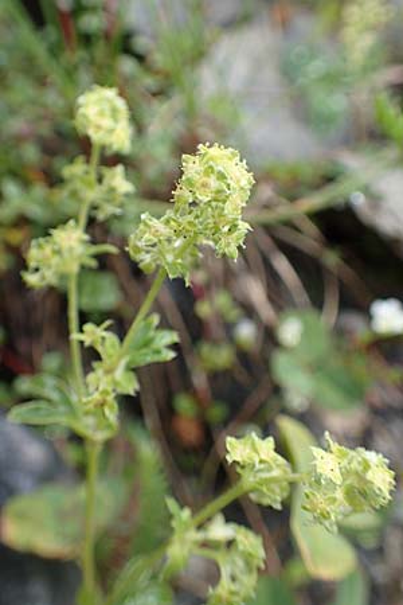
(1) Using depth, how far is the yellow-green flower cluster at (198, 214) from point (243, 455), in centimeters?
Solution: About 3.1 cm, straight-line.
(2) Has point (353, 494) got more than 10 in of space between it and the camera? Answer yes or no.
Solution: No
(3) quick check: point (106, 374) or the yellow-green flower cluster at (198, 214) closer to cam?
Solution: Going with the yellow-green flower cluster at (198, 214).
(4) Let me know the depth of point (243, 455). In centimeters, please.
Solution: Maybe 13.7 cm.
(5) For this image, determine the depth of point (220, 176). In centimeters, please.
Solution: Roughly 12.3 cm from the viewpoint.
